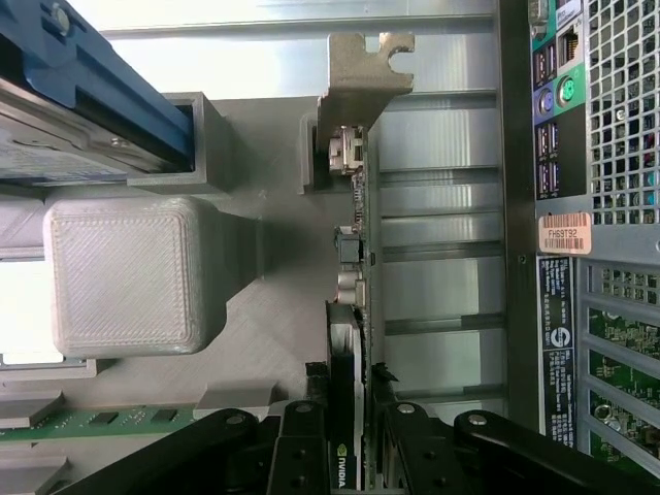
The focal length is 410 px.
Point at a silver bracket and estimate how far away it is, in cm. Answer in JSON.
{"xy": [363, 83], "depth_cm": 9.0}
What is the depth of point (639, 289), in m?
0.166
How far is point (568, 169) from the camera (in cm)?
17.5
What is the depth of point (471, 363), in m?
0.223
